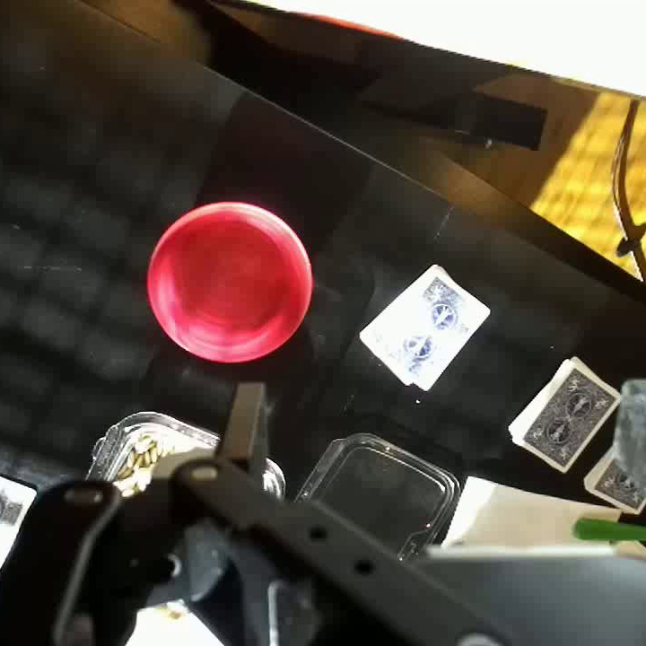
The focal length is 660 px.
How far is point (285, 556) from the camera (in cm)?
8.7
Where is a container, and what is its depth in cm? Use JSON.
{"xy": [152, 418], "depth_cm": 52.1}
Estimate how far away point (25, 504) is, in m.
0.57
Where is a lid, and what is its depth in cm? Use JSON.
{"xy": [381, 490], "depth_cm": 59.6}
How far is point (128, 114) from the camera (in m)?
0.50
